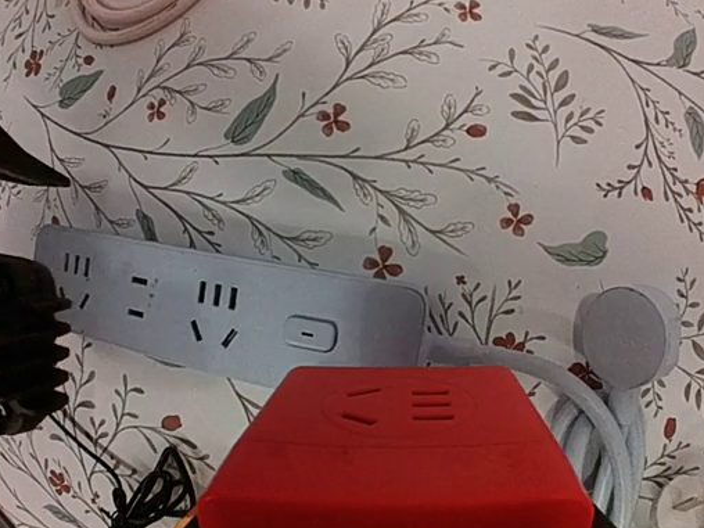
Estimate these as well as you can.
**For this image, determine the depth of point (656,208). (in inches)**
6.4

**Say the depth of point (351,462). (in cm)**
7.1

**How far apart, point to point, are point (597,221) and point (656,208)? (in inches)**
1.1

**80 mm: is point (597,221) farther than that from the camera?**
Yes.

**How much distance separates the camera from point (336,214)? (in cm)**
18.6

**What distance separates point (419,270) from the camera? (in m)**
0.179

